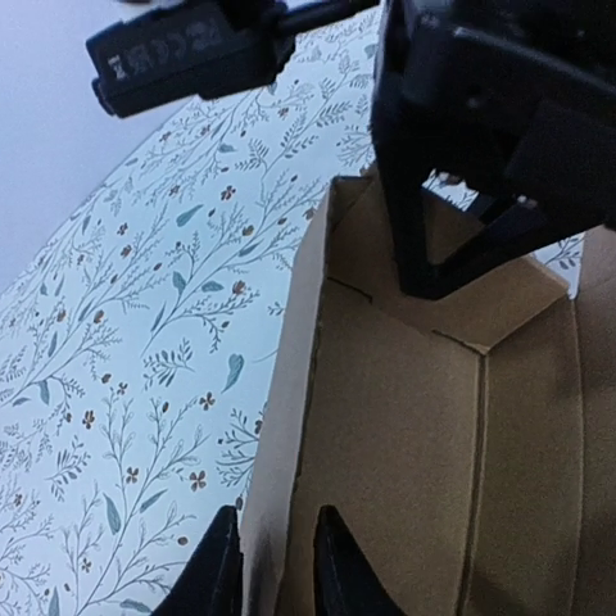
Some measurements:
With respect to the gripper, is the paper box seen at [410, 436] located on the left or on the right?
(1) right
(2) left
1
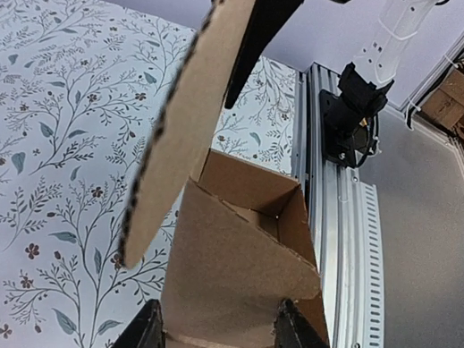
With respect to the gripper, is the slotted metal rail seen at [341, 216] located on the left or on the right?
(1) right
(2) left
1
